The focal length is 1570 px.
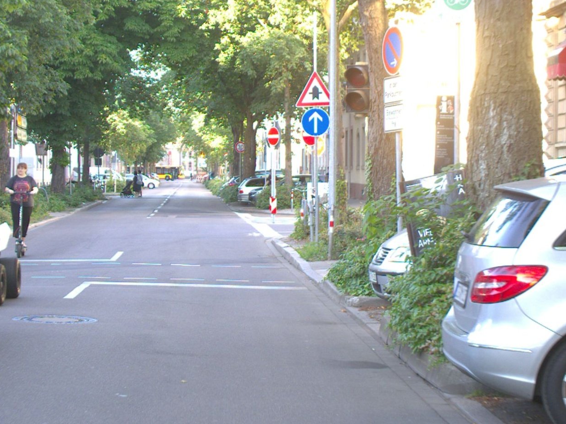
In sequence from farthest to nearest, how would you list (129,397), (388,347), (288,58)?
1. (288,58)
2. (388,347)
3. (129,397)

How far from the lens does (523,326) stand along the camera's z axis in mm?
8854

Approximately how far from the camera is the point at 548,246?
353 inches

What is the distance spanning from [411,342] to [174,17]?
191 ft

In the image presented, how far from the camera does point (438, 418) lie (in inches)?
396

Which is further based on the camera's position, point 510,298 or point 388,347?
point 388,347

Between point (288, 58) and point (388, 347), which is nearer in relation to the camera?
point (388, 347)

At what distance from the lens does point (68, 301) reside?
18.0 m

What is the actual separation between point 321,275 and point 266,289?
4.02 meters

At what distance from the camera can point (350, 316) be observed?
1753 centimetres

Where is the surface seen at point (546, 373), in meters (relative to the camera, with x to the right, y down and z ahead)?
(1.47, 0.90, 8.84)

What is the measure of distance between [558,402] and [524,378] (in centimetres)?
24

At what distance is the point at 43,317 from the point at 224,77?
194ft

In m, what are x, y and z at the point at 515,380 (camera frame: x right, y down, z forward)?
(1.30, 0.94, 8.86)

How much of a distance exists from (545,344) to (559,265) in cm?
46

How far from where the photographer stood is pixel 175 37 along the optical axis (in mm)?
71252

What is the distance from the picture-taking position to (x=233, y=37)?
220ft

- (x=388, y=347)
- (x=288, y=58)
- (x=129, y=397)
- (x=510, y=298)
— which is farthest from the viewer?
(x=288, y=58)

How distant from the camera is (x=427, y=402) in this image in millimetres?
10850

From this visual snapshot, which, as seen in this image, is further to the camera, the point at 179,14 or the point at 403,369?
the point at 179,14

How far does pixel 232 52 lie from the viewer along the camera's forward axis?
6738cm

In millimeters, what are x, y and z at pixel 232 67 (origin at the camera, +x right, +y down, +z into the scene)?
(-2245, -6352, 69048)

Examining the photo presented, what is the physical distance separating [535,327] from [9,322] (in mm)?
7568
